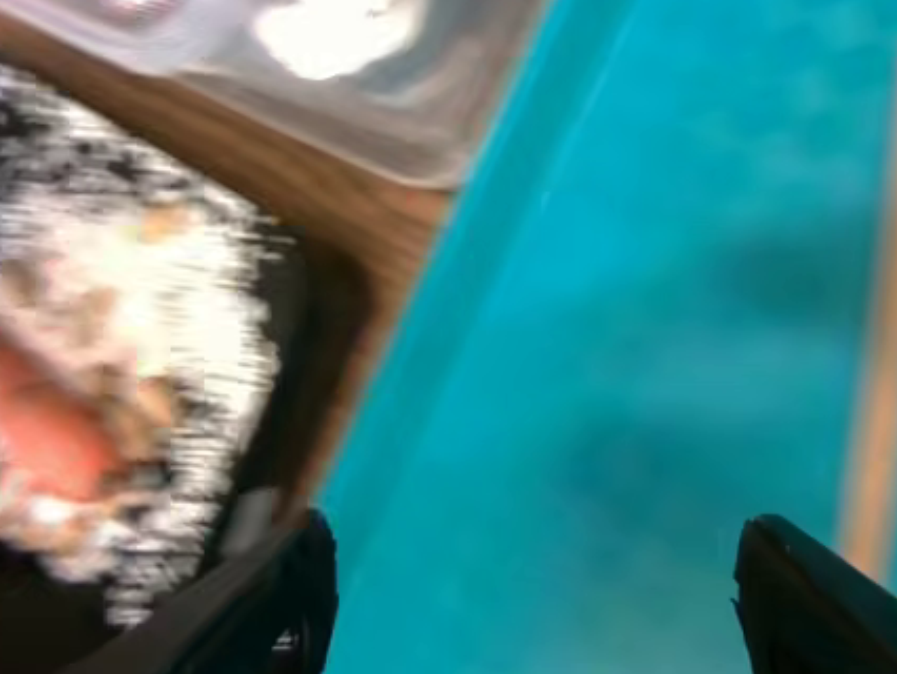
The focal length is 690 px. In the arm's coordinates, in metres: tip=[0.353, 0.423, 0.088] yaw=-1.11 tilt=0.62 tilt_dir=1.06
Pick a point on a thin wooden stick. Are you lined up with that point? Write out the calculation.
Thin wooden stick: pixel (891, 302)
Spot straight below the gripper: (664, 456)
Gap right in the image: about 0.054 m
Gap up in the image: about 0.039 m
Image right, in the arm's axes = (cos(yaw), sin(yaw)) = (cos(-1.11), sin(-1.11)) = (0.445, -0.896)
Image up, in the arm's axes = (-sin(yaw), cos(yaw)) = (0.896, 0.445)
Move = gap right * image right + gap up * image up = 0.054 * (0.445, -0.896) + 0.039 * (0.896, 0.445) = (0.059, -0.031) m
Target = tip + move = (0.353, 0.423) + (0.059, -0.031) = (0.412, 0.392) m
Length of the move = sqrt(0.059^2 + (-0.031)^2) = 0.067 m
Lined up (within 0.02 m)? 0.067 >= 0.02, so no
